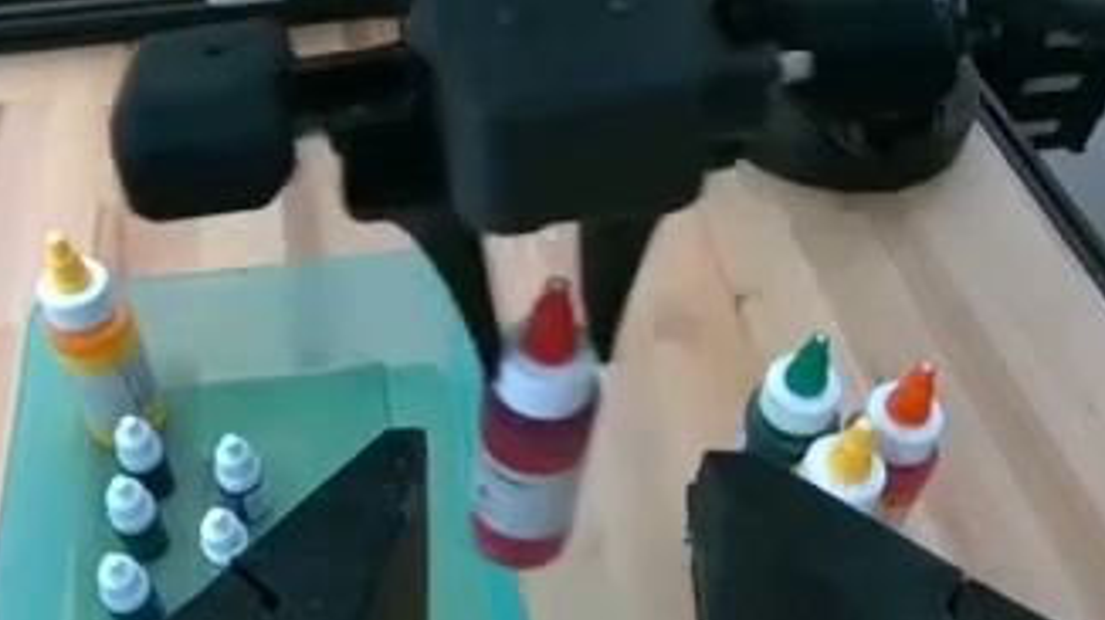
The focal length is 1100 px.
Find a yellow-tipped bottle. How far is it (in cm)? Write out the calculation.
Location: (93, 330)
Opposite edges: (54, 352), (131, 317)
Apparent size = sqrt((131 - 54)^2 + (352 - 317)^2) = 85 px
Physical size: about 3.3 cm
Depth = focal length * physical size / apparent size = 1100 * 3.3 / 85 = 42.7 cm
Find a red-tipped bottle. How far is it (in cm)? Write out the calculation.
Location: (537, 411)
Opposite edges: (484, 420), (589, 430)
Apparent size = sqrt((589 - 484)^2 + (430 - 420)^2) = 105 px
Physical size: about 3.0 cm
Depth = focal length * physical size / apparent size = 1100 * 3.0 / 105 = 31.4 cm
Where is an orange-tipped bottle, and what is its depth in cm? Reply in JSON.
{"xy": [906, 411], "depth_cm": 38.1}
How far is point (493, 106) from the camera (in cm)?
18.2
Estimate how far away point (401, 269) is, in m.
0.56
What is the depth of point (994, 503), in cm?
47.3
